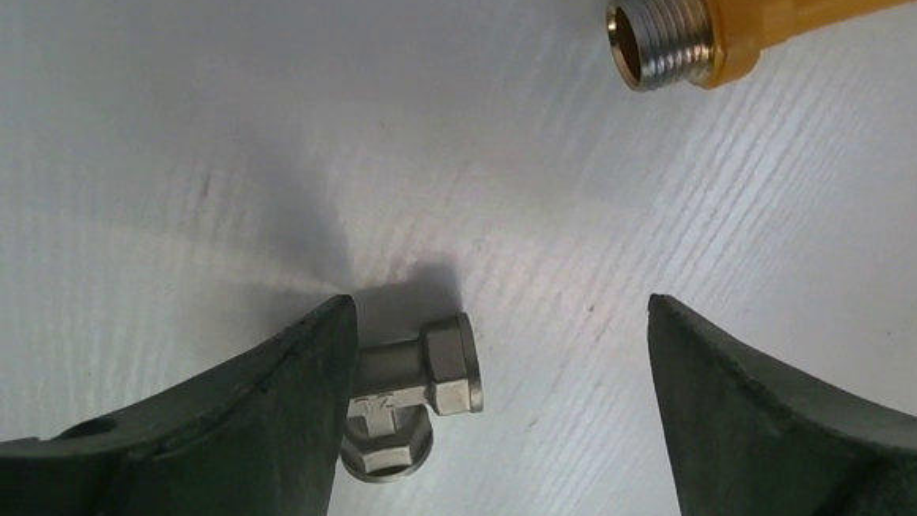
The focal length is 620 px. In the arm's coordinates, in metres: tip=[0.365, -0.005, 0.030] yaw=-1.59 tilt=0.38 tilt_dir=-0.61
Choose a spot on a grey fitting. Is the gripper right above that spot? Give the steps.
Grey fitting: at (430, 369)
Spot straight below the gripper: (487, 266)
Error right in the image ≈ -0.019 m
Error up in the image ≈ -0.016 m
Image right, in the arm's axes = (cos(yaw), sin(yaw)) = (cos(-1.59), sin(-1.59)) = (-0.019, -1.000)
Image up, in the arm's axes = (-sin(yaw), cos(yaw)) = (1.000, -0.019)
Move = error right × image right + error up × image up = -0.019 × (-0.019, -1.000) + (-0.016) × (1.000, -0.019) = (-0.016, 0.019) m
Goal = tip + move = (0.365, -0.005) + (-0.016, 0.019) = (0.349, 0.014) m
Distance to move = √((-0.016)² + 0.019²) = 0.025 m
Lined up (within 0.02 m)? 0.025 ≥ 0.02, so no
